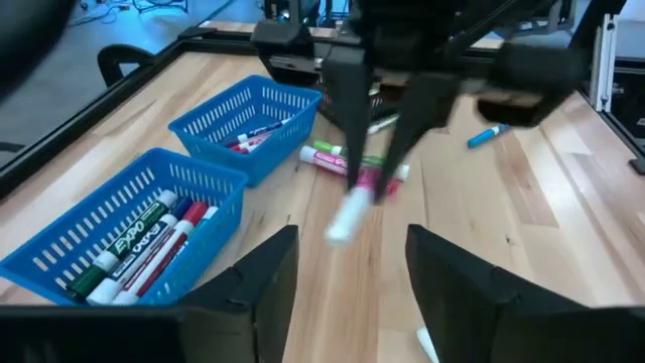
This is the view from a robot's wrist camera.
**Would a block dropped immediately to the image-left of the light blue marker near (480,139) crowd the space between the light blue marker near (480,139) and the pink marker near (314,156)? Format: JSON**
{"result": "yes"}

**If you number the objects in this photo along a horizontal line so that the pink marker near (314,156) gets a smaller number than the light blue marker near (480,139), do you start counting from the right or left? Format: JSON**
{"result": "left"}

